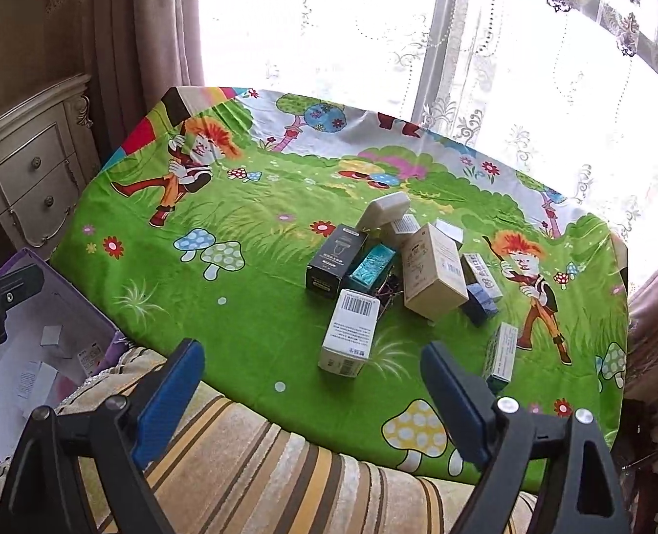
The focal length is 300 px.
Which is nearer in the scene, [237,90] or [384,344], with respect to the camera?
[384,344]

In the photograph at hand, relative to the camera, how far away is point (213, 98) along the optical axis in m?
0.518

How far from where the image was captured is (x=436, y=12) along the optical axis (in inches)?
18.19

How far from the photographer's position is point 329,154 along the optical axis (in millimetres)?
582

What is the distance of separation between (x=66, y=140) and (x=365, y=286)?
2.575 ft

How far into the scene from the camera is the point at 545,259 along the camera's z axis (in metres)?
0.443

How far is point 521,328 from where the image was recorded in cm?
32.9

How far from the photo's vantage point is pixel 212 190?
44.2cm

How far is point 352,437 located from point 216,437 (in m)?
0.119

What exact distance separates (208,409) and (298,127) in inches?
23.43

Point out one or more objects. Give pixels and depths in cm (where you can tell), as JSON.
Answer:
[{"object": "black carton", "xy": [336, 262], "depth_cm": 31.5}, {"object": "bright window", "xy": [455, 52]}, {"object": "white barcode carton", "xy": [350, 333], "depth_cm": 25.7}, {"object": "green cartoon tablecloth", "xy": [260, 247], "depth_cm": 36.7}, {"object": "striped cushion", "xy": [284, 482], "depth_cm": 15.1}, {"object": "tan carton", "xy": [436, 272], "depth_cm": 28.4}]

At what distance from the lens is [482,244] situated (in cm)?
44.1

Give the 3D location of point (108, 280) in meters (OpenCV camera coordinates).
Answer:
(-0.262, 0.018, 0.288)

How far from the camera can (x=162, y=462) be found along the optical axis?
132 mm

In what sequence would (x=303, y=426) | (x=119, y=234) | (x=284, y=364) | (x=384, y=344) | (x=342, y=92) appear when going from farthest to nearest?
(x=342, y=92) > (x=119, y=234) > (x=384, y=344) > (x=284, y=364) > (x=303, y=426)

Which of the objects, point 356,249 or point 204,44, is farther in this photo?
point 204,44

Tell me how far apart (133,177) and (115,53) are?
0.403m

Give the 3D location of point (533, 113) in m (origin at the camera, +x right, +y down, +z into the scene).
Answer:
(0.476, -0.346, 0.504)
